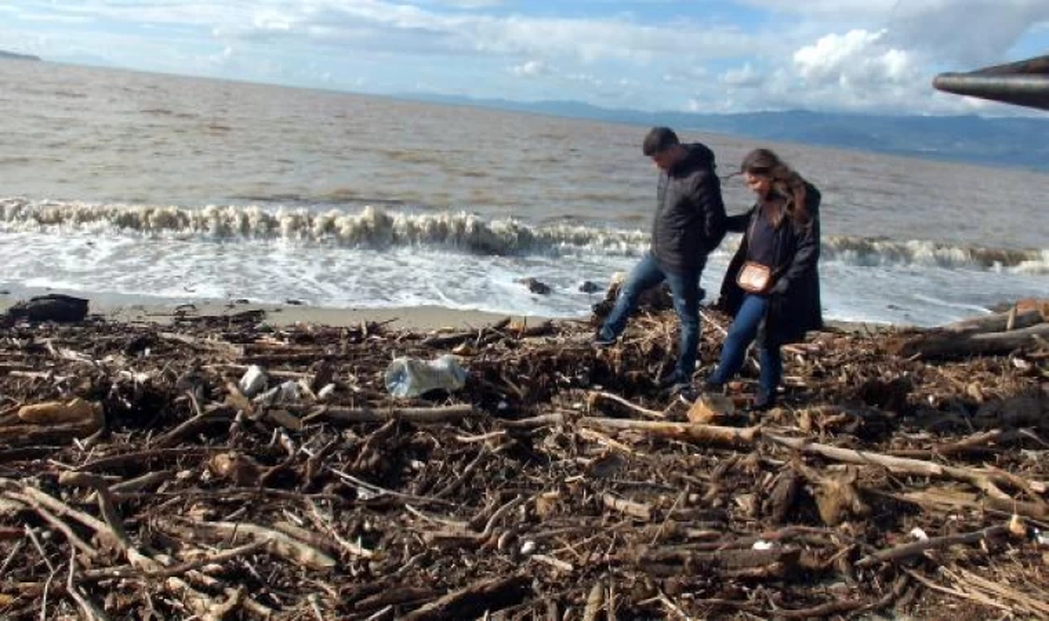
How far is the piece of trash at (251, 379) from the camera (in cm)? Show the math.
Edge pixels: (262, 367), (243, 394)
Actual span: about 21.0 cm
Apparent span = sqrt((262 - 243)^2 + (394 - 367)^2) = 33 px
Focal length: about 810 px
Depth = focal length * actual span / apparent span = 810 * 21.0 / 33 = 515.5 cm
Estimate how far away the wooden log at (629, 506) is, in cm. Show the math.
Edge pixels: (602, 500), (651, 513)
Actual span: about 25.6 cm
Apparent span = sqrt((651 - 602)^2 + (513 - 500)^2) = 51 px
Depth = focal length * actual span / apparent span = 810 * 25.6 / 51 = 406.6 cm
